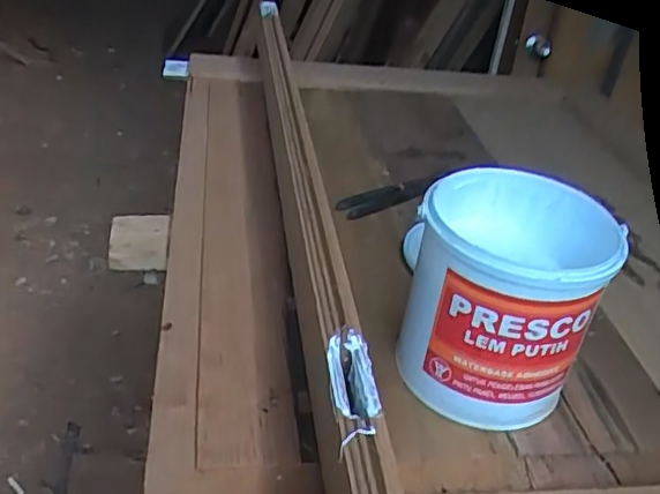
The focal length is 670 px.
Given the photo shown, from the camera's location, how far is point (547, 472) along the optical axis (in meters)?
0.627

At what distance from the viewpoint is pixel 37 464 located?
5.170ft

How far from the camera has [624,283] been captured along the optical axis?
90.9cm

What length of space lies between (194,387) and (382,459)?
0.795 ft

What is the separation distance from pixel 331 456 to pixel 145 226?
17.66 inches

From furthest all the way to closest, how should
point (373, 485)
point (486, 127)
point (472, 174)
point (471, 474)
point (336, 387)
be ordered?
point (486, 127)
point (472, 174)
point (471, 474)
point (336, 387)
point (373, 485)

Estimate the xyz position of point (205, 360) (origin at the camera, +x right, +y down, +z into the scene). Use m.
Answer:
(-0.125, 0.115, 0.677)

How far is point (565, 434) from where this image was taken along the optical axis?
2.153ft

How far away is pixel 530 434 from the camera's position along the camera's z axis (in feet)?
2.141

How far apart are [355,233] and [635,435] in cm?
45.2

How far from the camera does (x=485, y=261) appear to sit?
23.14 inches

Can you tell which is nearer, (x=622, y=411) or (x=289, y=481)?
(x=289, y=481)

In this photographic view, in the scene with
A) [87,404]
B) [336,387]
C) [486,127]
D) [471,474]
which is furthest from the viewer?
[87,404]

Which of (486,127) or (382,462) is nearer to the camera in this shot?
(382,462)

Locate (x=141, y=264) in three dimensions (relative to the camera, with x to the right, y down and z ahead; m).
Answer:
(-0.238, 0.023, 0.846)

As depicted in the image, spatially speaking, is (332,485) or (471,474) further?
(471,474)

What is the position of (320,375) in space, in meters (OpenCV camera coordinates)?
(-0.010, 0.126, 0.659)

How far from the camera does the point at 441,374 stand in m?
0.646

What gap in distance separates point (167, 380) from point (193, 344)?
0.070 metres

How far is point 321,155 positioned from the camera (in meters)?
1.187

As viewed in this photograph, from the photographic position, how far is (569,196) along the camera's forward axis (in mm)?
697

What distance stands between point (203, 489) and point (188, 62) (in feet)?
3.563

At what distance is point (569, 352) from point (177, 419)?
0.369 meters
